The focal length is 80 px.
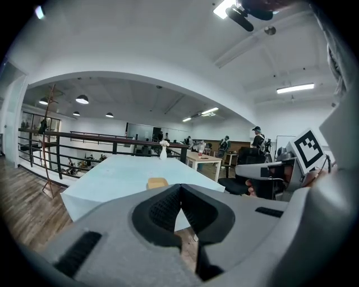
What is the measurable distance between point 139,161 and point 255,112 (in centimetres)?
465.9

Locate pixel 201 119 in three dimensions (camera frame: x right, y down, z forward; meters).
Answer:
(1.709, -1.891, 6.422)

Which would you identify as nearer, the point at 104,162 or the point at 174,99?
the point at 104,162

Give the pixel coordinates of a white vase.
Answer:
(163,151)

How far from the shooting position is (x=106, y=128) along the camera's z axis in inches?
193.79

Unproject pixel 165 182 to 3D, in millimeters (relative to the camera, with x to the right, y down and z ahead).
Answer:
(-92, 255, 524)

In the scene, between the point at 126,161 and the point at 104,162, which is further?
the point at 126,161

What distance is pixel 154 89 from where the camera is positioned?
386.2 cm

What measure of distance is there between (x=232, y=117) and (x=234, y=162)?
2.611 m

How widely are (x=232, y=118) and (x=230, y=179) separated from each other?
170.94 inches

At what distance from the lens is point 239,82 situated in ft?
7.826

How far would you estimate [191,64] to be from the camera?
1.608 m

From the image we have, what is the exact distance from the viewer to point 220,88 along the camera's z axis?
1.979 m

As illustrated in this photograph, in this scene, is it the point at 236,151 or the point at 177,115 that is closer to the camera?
the point at 236,151

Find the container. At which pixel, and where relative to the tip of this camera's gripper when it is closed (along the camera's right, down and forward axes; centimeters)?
[157, 182], offset (-15.6, 21.2, 42.2)

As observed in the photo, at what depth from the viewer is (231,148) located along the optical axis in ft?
14.340

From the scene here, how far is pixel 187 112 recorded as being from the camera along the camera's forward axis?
6191mm

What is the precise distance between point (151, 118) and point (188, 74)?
16.611 ft

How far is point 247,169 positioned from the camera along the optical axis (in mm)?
148
